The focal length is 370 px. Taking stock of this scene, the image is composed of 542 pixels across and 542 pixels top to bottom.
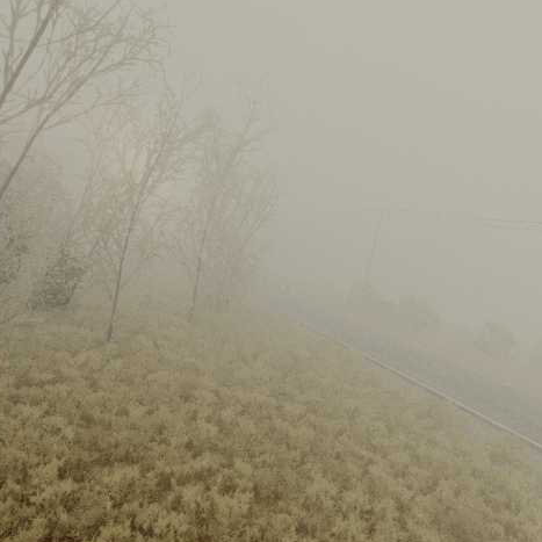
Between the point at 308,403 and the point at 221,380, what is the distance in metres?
2.97

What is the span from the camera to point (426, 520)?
25.3ft

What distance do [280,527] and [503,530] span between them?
4898 mm

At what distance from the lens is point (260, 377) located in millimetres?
14112

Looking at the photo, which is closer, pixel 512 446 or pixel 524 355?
pixel 512 446

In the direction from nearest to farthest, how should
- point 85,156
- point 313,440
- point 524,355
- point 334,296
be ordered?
point 313,440, point 524,355, point 334,296, point 85,156

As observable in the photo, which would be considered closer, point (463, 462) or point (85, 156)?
point (463, 462)

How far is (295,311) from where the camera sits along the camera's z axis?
31182 millimetres

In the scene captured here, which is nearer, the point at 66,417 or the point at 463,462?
the point at 66,417

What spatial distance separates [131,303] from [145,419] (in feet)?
40.7

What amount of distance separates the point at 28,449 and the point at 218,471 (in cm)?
371

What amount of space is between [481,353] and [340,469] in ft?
81.6

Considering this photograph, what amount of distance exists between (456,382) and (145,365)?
14.8m

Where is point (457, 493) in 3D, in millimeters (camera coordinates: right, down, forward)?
(4523, 5359, 9517)

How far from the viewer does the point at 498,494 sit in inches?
362

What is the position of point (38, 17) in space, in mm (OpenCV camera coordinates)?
(-4818, -5245, 7259)

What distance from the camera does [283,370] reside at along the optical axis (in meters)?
15.1

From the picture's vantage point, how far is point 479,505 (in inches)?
340

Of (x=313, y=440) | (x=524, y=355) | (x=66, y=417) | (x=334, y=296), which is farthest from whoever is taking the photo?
(x=334, y=296)

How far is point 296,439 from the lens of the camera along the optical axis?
976 cm

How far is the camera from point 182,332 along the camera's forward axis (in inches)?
676

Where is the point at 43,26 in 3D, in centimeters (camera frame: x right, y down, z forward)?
(-462, -497, 712)
